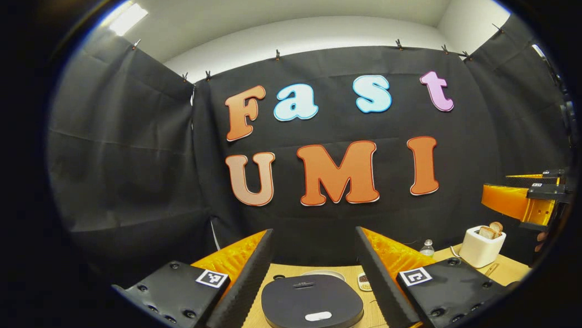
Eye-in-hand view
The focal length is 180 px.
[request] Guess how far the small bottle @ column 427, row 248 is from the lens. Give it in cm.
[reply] Roughly 42 centimeters
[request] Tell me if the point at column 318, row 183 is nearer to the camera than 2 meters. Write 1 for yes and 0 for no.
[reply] 1
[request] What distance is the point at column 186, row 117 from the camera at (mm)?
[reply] Roughly 1057 millimeters
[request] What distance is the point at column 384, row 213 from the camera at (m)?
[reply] Roughly 0.69 meters
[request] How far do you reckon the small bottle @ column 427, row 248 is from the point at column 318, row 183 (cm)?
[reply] Roughly 57 centimeters
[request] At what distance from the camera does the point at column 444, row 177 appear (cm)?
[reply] Roughly 60 centimeters
